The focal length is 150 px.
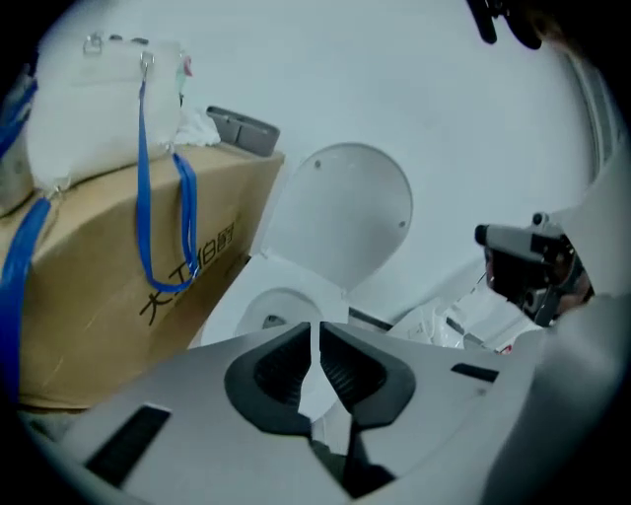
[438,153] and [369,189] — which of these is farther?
[438,153]

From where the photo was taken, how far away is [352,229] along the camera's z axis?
0.415 metres

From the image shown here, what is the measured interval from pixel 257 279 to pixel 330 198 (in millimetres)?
296

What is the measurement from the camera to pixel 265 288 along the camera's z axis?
1.284 ft

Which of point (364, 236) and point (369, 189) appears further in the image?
point (364, 236)

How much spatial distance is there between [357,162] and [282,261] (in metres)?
0.359

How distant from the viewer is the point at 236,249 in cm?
55.3

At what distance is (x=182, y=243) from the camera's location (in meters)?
0.202

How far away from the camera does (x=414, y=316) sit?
81.8 cm

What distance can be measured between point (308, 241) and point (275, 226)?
0.106 meters

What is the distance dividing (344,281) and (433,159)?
0.599 m

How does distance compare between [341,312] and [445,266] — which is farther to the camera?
[445,266]

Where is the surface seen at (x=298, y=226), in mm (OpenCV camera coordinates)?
(-50, -72, 426)

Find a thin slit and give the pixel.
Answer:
(316, 345)

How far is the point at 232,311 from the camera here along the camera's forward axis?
0.306 metres

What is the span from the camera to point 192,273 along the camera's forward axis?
24.0 cm

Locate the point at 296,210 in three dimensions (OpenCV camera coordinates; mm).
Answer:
(-53, -112, 402)

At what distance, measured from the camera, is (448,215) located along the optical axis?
550mm
